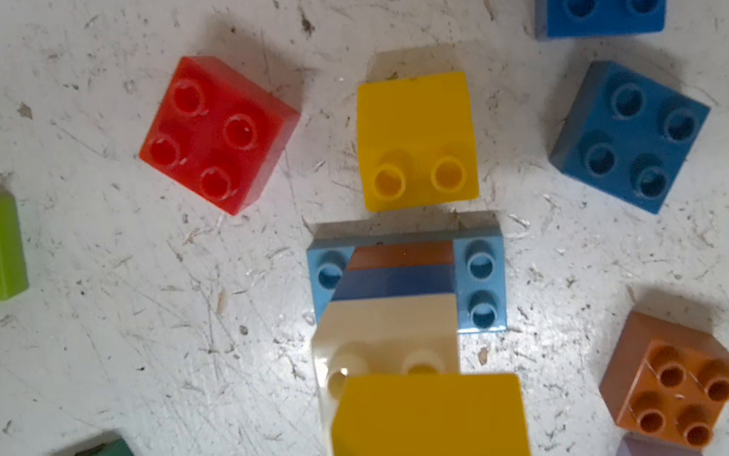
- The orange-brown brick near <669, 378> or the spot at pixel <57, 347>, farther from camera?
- The spot at pixel <57, 347> is more distant.
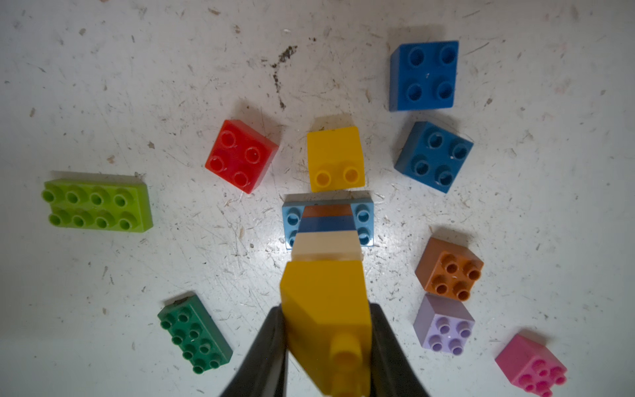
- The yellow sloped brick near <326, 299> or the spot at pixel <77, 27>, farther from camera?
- The spot at pixel <77, 27> is more distant.
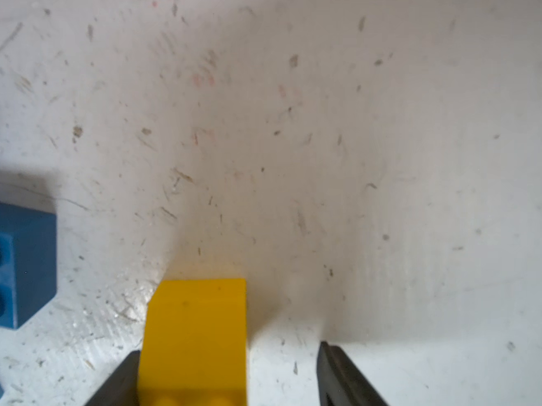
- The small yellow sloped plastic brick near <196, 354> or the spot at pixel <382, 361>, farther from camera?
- The spot at pixel <382, 361> is more distant.
